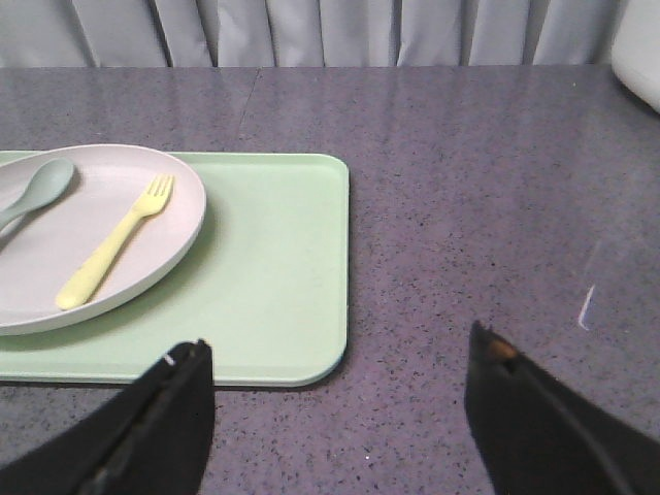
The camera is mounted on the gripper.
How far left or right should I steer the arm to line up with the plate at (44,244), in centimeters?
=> Close to 23.4 centimeters left.
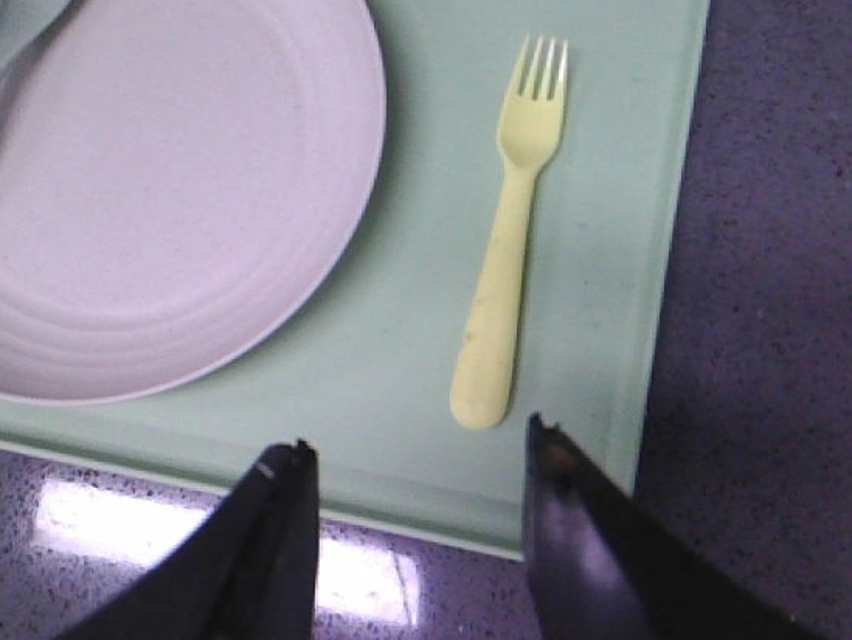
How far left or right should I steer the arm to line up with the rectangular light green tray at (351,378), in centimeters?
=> Close to 2.5 centimeters left.
